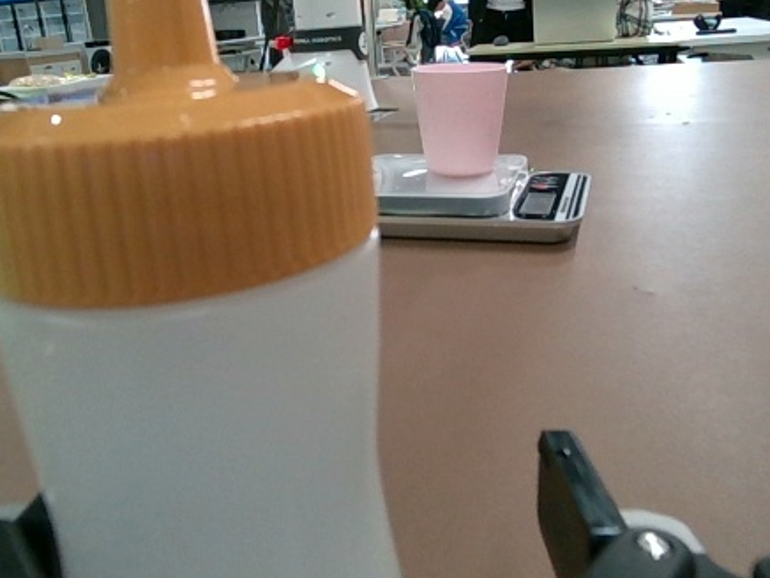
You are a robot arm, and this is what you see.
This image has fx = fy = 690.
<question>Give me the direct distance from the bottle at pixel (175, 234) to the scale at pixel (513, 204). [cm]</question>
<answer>That's roughly 45.6 centimeters.</answer>
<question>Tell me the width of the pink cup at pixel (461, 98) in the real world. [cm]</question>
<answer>Somewhere near 6.5 centimeters.</answer>
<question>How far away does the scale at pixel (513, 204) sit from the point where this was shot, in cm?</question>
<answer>That's 52.0 centimeters.</answer>
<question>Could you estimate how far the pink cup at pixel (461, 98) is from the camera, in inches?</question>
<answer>About 20.2 inches.</answer>
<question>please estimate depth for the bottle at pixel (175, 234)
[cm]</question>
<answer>Somewhere near 8.0 centimeters.</answer>
